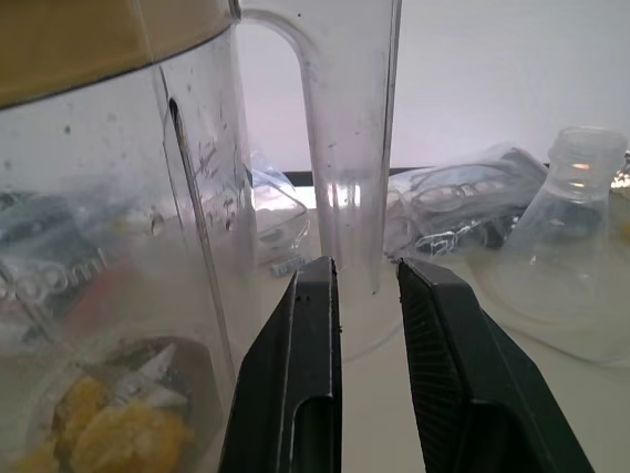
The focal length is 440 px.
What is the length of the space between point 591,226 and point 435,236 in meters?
0.14

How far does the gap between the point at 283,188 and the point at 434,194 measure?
0.16 metres

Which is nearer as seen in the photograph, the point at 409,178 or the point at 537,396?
the point at 537,396

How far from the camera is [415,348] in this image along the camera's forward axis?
0.256 feet

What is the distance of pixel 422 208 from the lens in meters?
0.46

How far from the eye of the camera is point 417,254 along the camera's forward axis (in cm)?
45.1

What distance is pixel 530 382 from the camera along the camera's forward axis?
0.203 ft

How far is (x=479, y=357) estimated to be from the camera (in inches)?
2.50

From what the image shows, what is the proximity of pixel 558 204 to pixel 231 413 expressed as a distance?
38.1 centimetres

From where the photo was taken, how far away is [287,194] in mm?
472

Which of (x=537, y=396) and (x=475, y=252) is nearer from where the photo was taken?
(x=537, y=396)

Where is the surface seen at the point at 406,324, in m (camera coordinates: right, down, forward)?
(0.018, 0.017, 0.087)

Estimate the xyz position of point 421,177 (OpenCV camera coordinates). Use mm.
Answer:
(121, -67, 503)

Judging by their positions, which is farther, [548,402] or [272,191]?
[272,191]

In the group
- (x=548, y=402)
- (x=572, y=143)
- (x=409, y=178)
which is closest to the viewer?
(x=548, y=402)

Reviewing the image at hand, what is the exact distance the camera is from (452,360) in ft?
0.21

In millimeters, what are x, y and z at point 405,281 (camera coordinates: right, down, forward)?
(19, 9, 90)

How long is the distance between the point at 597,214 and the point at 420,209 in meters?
0.16

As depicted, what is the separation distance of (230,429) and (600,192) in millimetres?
394

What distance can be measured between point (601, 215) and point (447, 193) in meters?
0.14

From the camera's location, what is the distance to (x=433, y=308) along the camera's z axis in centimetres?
7.3

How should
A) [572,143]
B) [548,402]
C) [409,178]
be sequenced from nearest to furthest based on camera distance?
1. [548,402]
2. [572,143]
3. [409,178]

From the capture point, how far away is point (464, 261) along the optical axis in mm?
443
